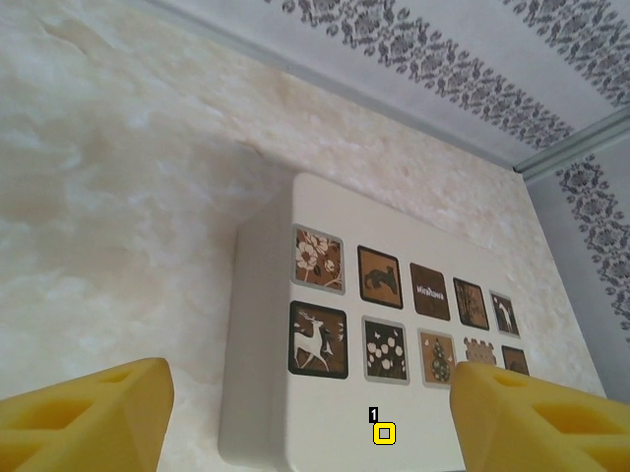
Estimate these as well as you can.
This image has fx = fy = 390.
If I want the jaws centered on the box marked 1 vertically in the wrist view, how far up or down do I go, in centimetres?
12.0 centimeters down
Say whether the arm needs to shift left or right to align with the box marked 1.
Right
